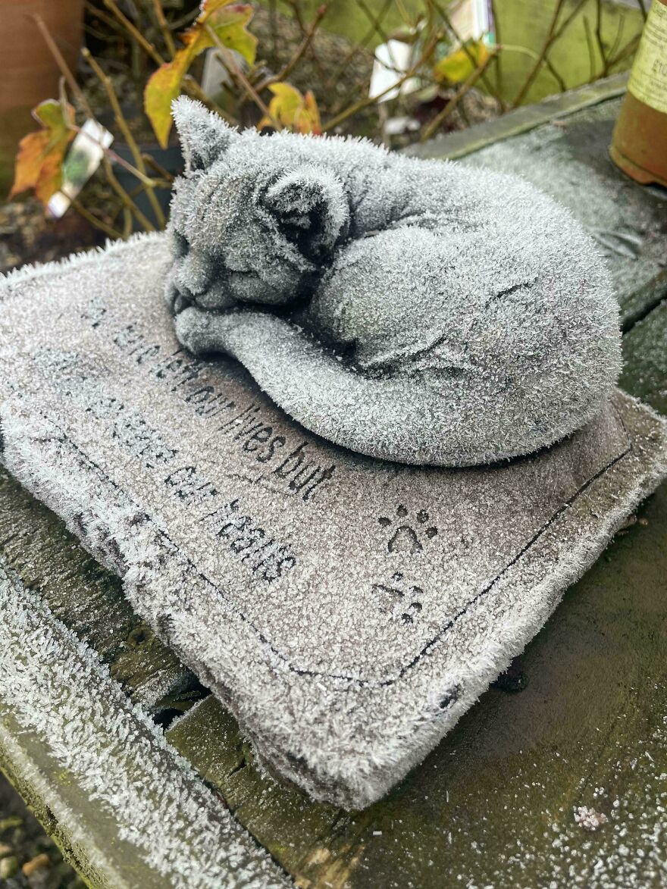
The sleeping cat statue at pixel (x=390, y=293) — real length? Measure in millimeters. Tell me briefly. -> Roughly 165mm at its longest.
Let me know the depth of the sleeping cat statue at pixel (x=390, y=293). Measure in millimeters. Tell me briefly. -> 363mm or so.
